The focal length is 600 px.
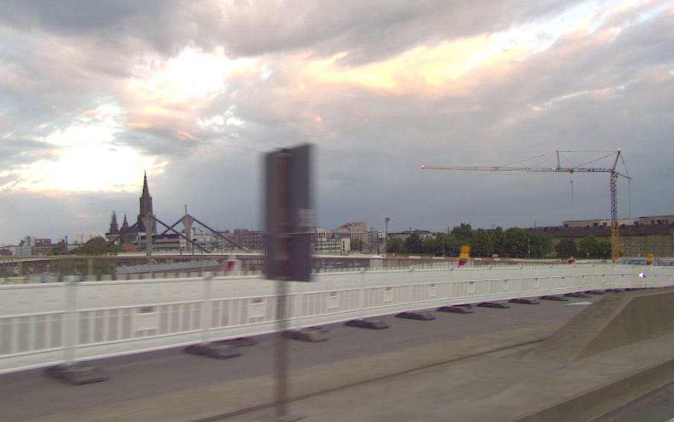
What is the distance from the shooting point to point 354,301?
455 inches

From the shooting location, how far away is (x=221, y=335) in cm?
851

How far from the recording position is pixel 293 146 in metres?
4.29

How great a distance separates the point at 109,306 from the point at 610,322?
6.08 m

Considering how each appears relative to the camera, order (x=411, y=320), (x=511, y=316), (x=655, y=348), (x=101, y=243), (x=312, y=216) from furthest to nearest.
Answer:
(x=101, y=243) → (x=511, y=316) → (x=411, y=320) → (x=655, y=348) → (x=312, y=216)

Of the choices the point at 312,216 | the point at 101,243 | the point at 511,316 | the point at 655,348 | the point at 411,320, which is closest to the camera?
the point at 312,216

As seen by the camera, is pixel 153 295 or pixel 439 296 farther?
pixel 439 296

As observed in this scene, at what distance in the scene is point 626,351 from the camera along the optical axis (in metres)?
7.54

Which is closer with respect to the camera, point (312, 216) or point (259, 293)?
point (312, 216)

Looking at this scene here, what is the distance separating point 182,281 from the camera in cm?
786

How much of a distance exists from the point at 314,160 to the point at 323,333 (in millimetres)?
6051

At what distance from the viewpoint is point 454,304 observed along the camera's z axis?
607 inches

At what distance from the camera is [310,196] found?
417 centimetres

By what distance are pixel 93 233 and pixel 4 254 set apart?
5024 centimetres

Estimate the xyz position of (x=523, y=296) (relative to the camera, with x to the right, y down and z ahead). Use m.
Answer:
(5.49, 2.49, 18.99)

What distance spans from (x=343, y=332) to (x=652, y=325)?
4.53 metres

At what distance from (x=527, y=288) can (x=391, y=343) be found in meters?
10.6

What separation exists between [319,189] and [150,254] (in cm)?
1424

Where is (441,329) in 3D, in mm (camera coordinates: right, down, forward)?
(1895, 2115, 11455)

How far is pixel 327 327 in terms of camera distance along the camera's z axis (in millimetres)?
11044

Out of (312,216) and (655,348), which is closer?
(312,216)

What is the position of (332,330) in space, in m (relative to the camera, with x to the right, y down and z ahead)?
(-0.09, 2.06, 10.74)

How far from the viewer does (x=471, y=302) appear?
649 inches
